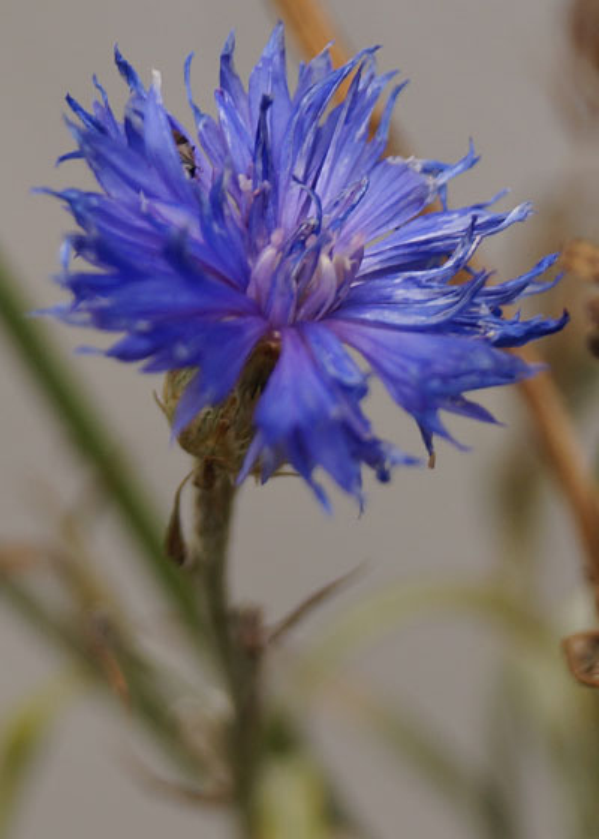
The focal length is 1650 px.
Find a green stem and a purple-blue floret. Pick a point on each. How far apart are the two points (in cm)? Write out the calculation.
Green stem: at (228, 634), depth ≈ 14.0 cm
Purple-blue floret: at (291, 262), depth ≈ 12.1 cm
Difference across the image ≈ 3.0 cm
Depth difference = 14.0 - 12.1 = 1.9 cm
Straight-line distance = √(difference across the image² + depth difference²) = √(3.0² + 1.9²) = 3.6 cm
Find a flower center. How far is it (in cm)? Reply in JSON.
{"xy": [303, 274], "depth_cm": 12.3}
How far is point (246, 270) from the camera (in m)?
0.12
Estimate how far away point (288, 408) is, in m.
0.11
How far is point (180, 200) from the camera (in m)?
0.12
